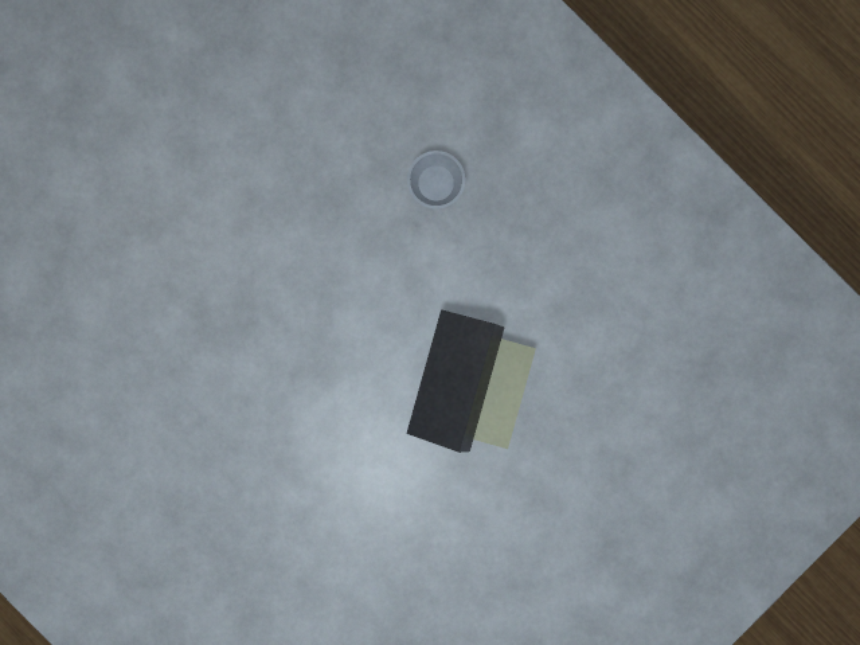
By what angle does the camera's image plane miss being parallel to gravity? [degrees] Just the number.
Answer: 90
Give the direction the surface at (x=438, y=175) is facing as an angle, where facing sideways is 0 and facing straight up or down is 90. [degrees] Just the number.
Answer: 89
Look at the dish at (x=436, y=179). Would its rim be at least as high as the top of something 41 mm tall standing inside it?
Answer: no
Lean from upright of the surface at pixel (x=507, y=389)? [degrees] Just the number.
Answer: 90
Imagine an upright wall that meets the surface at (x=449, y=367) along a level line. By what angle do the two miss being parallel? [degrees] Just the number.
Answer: 64
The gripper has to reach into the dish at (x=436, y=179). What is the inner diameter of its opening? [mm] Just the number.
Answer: 69
